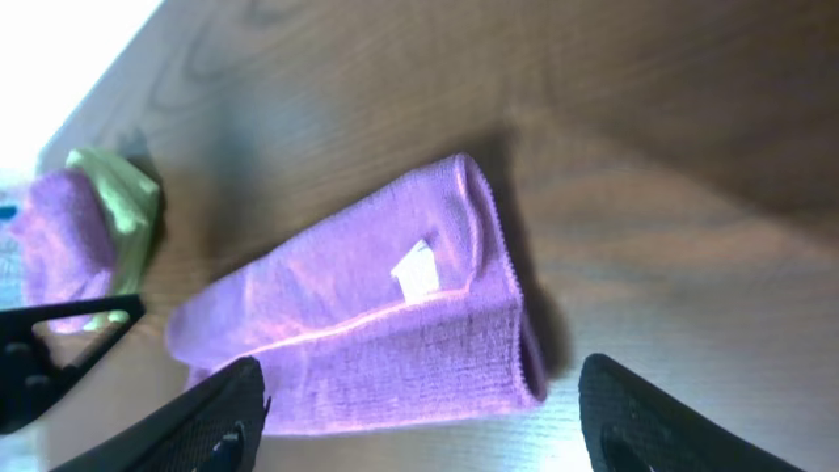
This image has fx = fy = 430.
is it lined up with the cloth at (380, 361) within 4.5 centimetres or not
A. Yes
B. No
B

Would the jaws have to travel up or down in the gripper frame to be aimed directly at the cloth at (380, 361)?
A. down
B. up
A

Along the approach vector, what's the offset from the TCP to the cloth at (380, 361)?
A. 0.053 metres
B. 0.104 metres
B

